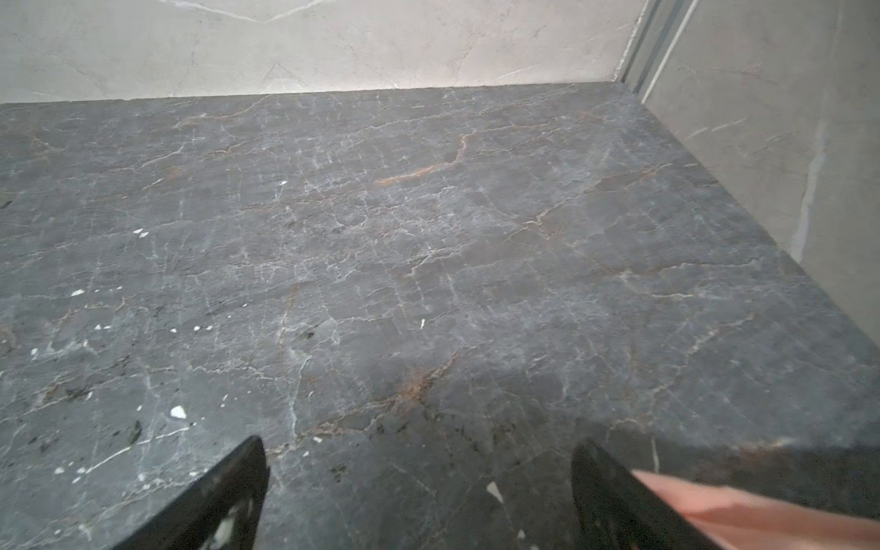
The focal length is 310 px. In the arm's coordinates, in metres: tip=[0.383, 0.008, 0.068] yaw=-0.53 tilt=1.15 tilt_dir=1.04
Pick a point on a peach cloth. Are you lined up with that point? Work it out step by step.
Peach cloth: at (747, 522)
Where the gripper would land if it went straight down: (418, 481)
Offset right in the image: about 0.107 m
Offset up in the image: about -0.016 m
Image right, in the arm's axes = (cos(yaw), sin(yaw)) = (cos(-0.53), sin(-0.53)) = (0.863, -0.506)
Image up, in the arm's axes = (-sin(yaw), cos(yaw)) = (0.506, 0.863)
Move = offset right * image right + offset up * image up = 0.107 * (0.863, -0.506) + (-0.016) * (0.506, 0.863) = (0.084, -0.068) m
Goal = tip + move = (0.383, 0.008) + (0.084, -0.068) = (0.467, -0.060) m
Distance to move = sqrt(0.084^2 + (-0.068)^2) = 0.108 m
Lined up (within 0.02 m)? 0.108 >= 0.02, so no
